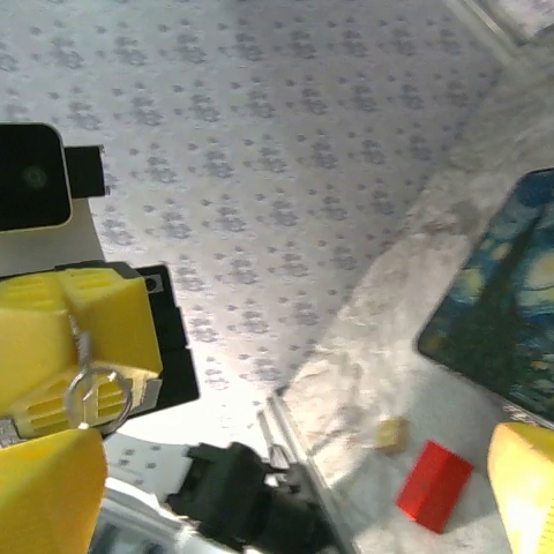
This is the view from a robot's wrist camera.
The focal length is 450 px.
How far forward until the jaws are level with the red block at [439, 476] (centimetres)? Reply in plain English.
17 cm ahead.

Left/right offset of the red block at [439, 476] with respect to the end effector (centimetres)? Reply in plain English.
Best guess: 11 cm right.

